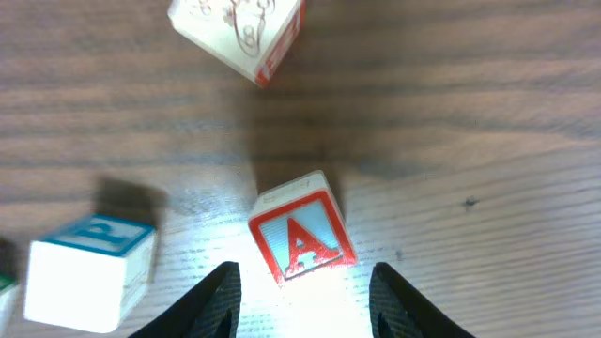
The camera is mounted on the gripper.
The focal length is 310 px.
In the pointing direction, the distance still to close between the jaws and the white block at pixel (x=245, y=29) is 2.9 centimetres.
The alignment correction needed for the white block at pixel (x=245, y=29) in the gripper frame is 1.6 centimetres to the left and 7.0 centimetres up.
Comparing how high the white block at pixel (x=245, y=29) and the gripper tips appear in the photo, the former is higher.
